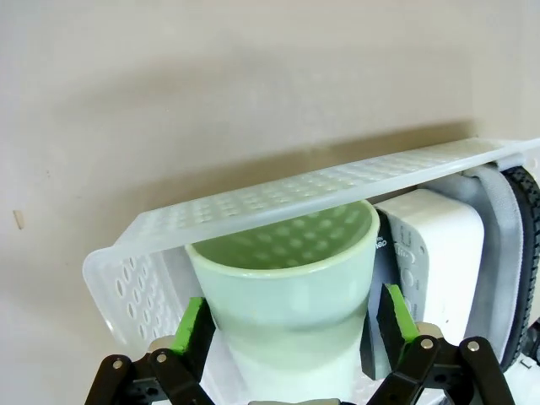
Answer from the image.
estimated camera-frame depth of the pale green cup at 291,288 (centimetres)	10.3
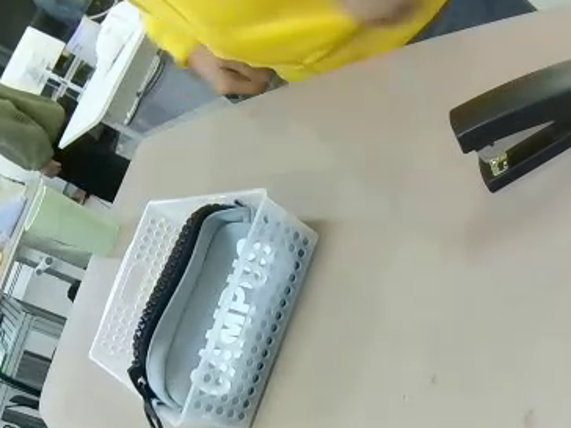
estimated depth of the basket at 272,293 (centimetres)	49.8
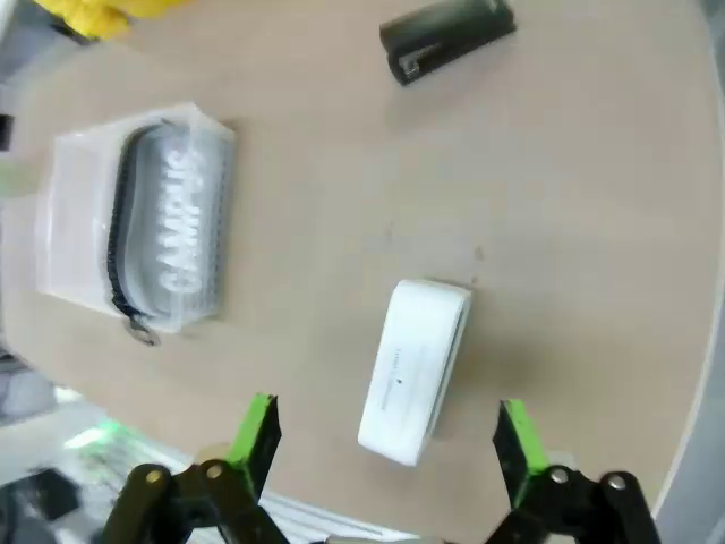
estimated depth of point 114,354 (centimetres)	53.0
